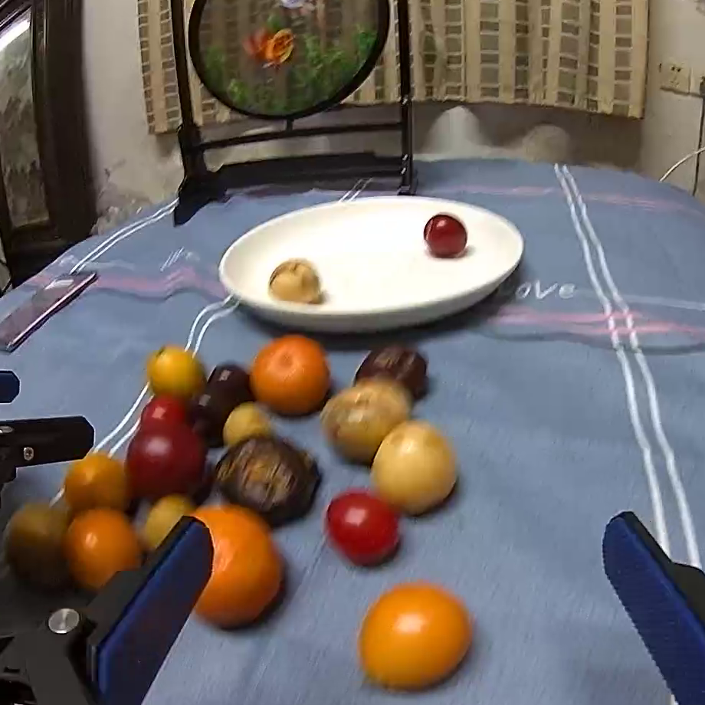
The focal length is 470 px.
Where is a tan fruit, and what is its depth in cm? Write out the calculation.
Pixel: (294, 281)
Edge pixels: (269, 279), (321, 282)
Size in the image = sqrt((321 - 269)^2 + (282 - 279)^2) = 52 px
True size ≈ 3.8 cm
Distance = focal length * true size / size in the image = 470 * 3.8 / 52 = 34.3 cm
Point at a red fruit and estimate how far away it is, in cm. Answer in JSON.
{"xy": [444, 234], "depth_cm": 39.3}
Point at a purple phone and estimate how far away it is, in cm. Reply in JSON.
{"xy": [37, 310], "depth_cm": 39.1}
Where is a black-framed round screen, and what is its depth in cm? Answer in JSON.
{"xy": [290, 30], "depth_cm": 49.7}
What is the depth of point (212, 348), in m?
0.32
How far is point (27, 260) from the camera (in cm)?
139.0
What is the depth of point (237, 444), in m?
0.21
